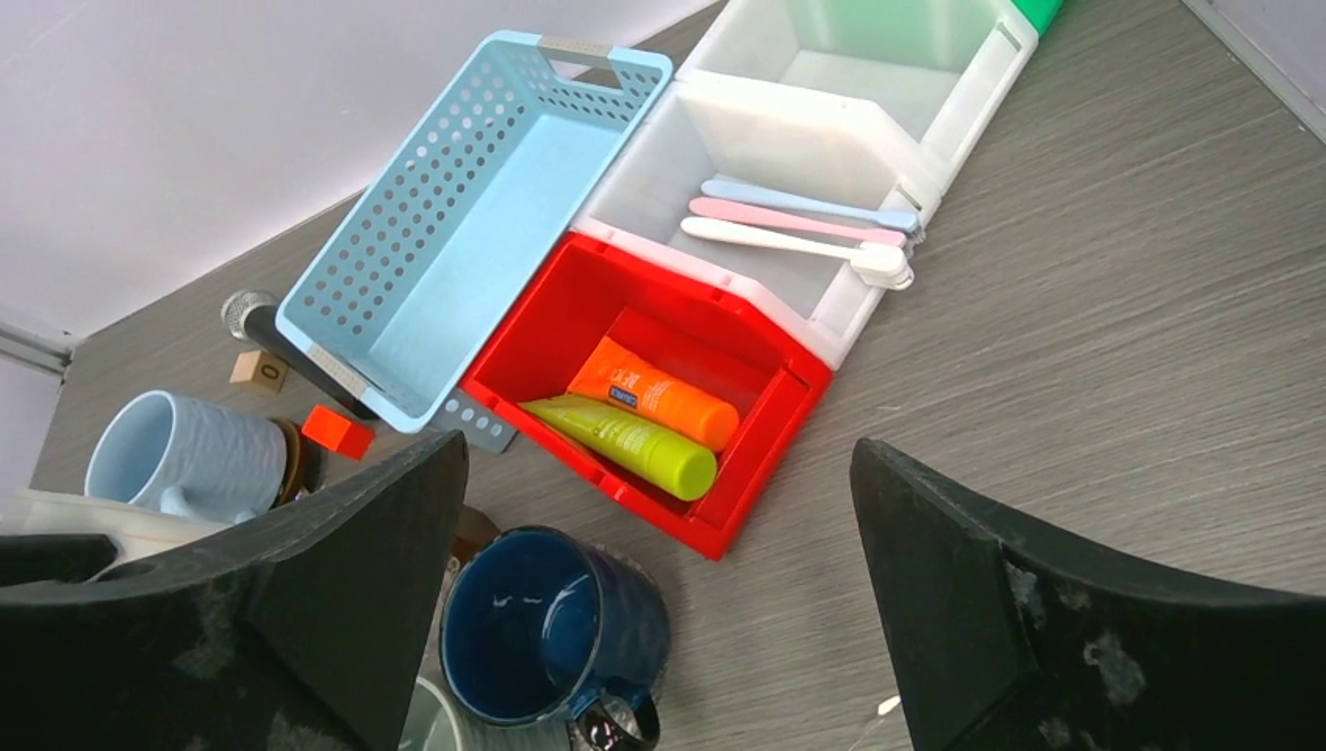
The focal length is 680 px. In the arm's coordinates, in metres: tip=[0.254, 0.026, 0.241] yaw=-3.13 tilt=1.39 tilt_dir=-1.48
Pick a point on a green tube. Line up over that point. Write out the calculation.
Green tube: pixel (660, 454)
Going straight down, the gripper lands at: (857, 613)
Gap right in the picture ≈ -0.075 m
Gap up in the picture ≈ 0.072 m
Picture right, in the arm's axes = (cos(yaw), sin(yaw)) = (cos(-3.13), sin(-3.13)) = (-1.000, -0.012)
Picture up, in the arm's axes = (-sin(yaw), cos(yaw)) = (0.012, -1.000)
Move = gap right × picture right + gap up × picture up = -0.075 × (-1.000, -0.012) + 0.072 × (0.012, -1.000) = (0.076, -0.071) m
New position = tip + move = (0.254, 0.026) + (0.076, -0.071) = (0.330, -0.045) m
Length of the move = √(0.076² + (-0.071)²) = 0.104 m
Lined up before moving (within 0.02 m)? 0.104 ≥ 0.02, so no
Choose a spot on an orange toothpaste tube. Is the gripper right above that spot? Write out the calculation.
Orange toothpaste tube: pixel (619, 379)
Going straight down, the gripper lands at: (857, 613)
Gap right in the picture ≈ -0.117 m
Gap up in the picture ≈ 0.139 m
Picture right, in the arm's axes = (cos(yaw), sin(yaw)) = (cos(-3.13), sin(-3.13)) = (-1.000, -0.012)
Picture up, in the arm's axes = (-sin(yaw), cos(yaw)) = (0.012, -1.000)
Move = gap right × picture right + gap up × picture up = -0.117 × (-1.000, -0.012) + 0.139 × (0.012, -1.000) = (0.119, -0.138) m
New position = tip + move = (0.254, 0.026) + (0.119, -0.138) = (0.373, -0.112) m
Length of the move = √(0.119² + (-0.138)²) = 0.182 m
Lined up (within 0.02 m)? 0.182 ≥ 0.02, so no
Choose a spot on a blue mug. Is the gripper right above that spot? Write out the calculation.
Blue mug: pixel (554, 640)
Going straight down, the gripper lands at: (857, 613)
Gap right in the picture ≈ -0.165 m
Gap up in the picture ≈ -0.006 m
Picture right, in the arm's axes = (cos(yaw), sin(yaw)) = (cos(-3.13), sin(-3.13)) = (-1.000, -0.012)
Picture up, in the arm's axes = (-sin(yaw), cos(yaw)) = (0.012, -1.000)
Move = gap right × picture right + gap up × picture up = -0.165 × (-1.000, -0.012) + (-0.006) × (0.012, -1.000) = (0.165, 0.008) m
New position = tip + move = (0.254, 0.026) + (0.165, 0.008) = (0.419, 0.034) m
Length of the move = √(0.165² + 0.008²) = 0.165 m
Lined up (within 0.02 m)? 0.165 ≥ 0.02, so no
